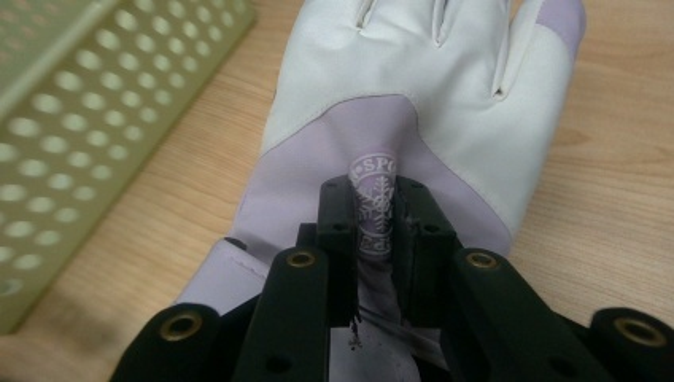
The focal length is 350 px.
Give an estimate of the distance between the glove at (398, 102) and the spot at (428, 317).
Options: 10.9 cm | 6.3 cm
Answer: 6.3 cm
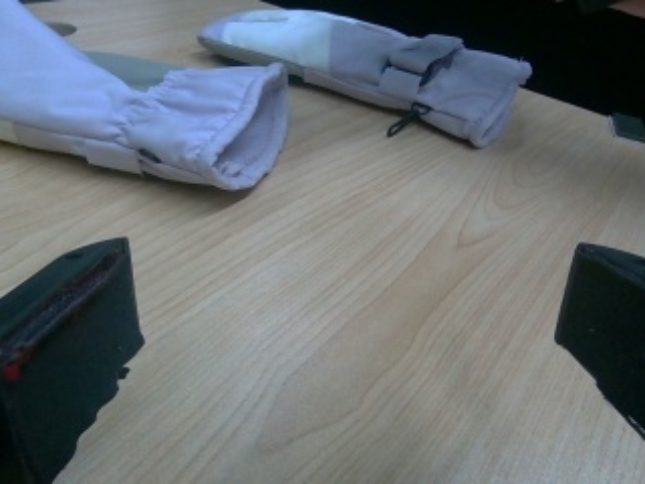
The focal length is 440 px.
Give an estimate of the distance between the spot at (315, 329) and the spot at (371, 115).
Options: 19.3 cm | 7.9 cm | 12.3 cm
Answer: 19.3 cm
